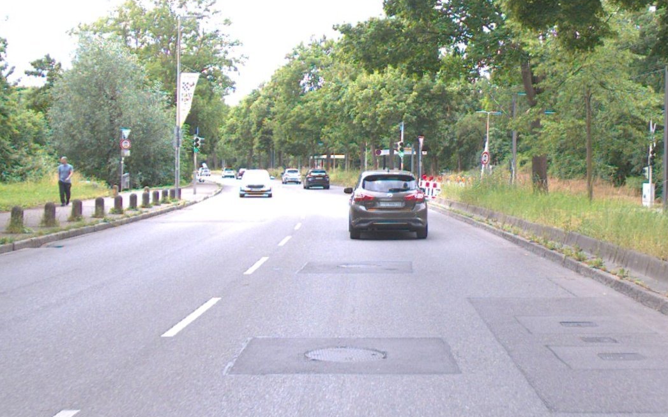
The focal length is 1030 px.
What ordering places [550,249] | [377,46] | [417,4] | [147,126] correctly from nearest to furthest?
[550,249] → [417,4] → [377,46] → [147,126]

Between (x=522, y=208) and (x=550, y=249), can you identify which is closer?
(x=550, y=249)

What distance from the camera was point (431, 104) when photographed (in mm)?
62079

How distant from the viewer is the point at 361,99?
206 ft

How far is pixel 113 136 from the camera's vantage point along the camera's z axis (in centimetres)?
7563

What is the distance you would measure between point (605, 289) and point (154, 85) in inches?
2587

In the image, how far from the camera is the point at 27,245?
2128 centimetres

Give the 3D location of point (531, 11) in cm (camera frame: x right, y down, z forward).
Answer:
(347, -331, 1780)

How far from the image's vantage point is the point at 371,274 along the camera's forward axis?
15374 millimetres

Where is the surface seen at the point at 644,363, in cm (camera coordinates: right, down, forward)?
(250, 119, 816)

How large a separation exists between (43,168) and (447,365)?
47.6m

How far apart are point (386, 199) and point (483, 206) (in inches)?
390

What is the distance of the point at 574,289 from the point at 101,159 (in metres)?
64.1

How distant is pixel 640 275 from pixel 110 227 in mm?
18079

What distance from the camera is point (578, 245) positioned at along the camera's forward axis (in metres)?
16.8

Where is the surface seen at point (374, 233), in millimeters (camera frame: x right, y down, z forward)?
(899, 527, 22688)

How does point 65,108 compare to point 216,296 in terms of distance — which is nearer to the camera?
point 216,296

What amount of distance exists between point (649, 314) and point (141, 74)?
67289 millimetres

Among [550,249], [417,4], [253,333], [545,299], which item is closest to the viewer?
[253,333]

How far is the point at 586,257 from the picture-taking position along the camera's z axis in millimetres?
16066

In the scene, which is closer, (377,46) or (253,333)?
(253,333)

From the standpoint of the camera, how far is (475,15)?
102ft

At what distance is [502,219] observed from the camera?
26602mm
